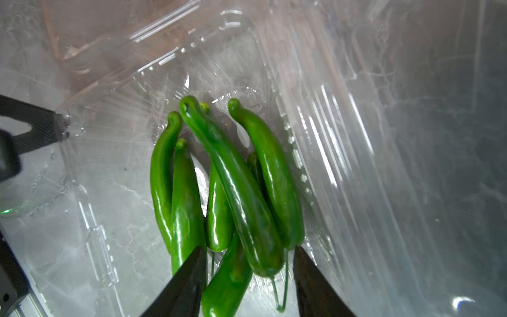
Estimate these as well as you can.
### how far ahead of the gripper tips is the small green pepper located at [284, 198] along its axis
Answer in cm. Tell me briefly.
2.3 cm from the fingertips.

### What's the image-vertical offset of the small green pepper located at [284, 198] from the gripper's line in the wrist camera? Answer in cm. Tell me briefly.
Around 1.8 cm up, I think.

### Compute the lateral displacement of the small green pepper located at [284, 198] from the center of the fingertips. Answer in cm. Tell me briefly.
About 2.1 cm to the right, I think.

